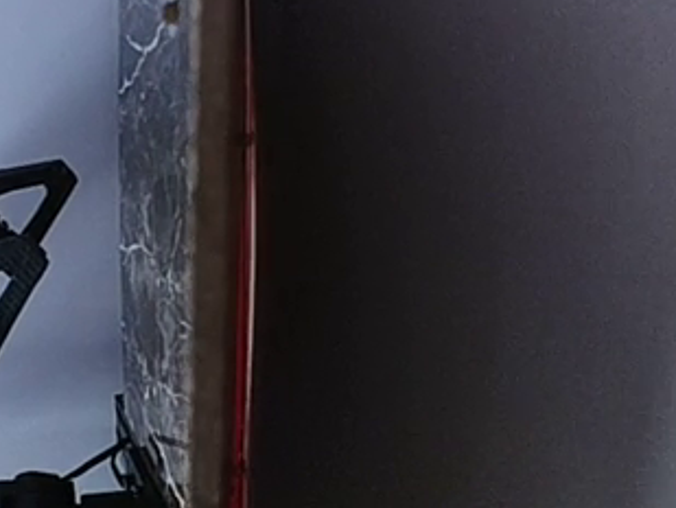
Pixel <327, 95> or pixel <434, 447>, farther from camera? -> My answer is pixel <327, 95>.
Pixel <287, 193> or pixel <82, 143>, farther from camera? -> My answer is pixel <82, 143>.
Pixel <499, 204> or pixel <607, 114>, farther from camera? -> My answer is pixel <499, 204>.
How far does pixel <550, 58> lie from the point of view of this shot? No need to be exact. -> I'd say 18 cm.
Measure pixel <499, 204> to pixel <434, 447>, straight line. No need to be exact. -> Around 8 cm, point to point.
